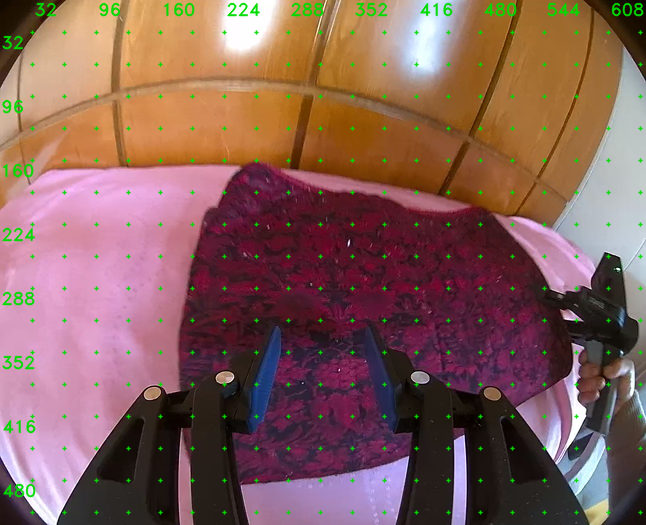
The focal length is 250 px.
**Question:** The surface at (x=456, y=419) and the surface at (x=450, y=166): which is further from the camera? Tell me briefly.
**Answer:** It's the surface at (x=450, y=166).

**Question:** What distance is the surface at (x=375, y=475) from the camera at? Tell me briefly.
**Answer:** I'd estimate 5.0 inches.

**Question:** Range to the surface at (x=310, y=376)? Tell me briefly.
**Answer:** Close to 5.1 inches.

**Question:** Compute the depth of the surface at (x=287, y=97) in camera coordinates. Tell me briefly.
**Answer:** It's roughly 13.8 inches from the lens.

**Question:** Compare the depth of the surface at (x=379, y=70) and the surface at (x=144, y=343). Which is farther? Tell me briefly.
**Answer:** I'd go with the surface at (x=379, y=70).

